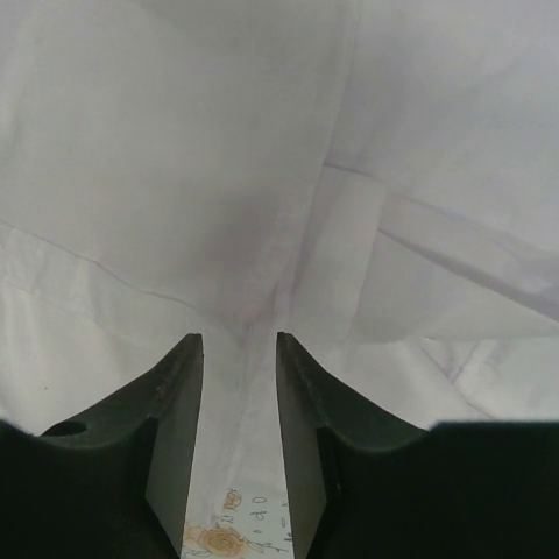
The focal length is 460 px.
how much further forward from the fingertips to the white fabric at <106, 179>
0.085 m.
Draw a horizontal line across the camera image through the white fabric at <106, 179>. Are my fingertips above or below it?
Below.
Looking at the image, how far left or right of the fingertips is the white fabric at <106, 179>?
0.060 m left.
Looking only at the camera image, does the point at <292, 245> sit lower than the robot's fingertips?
No.
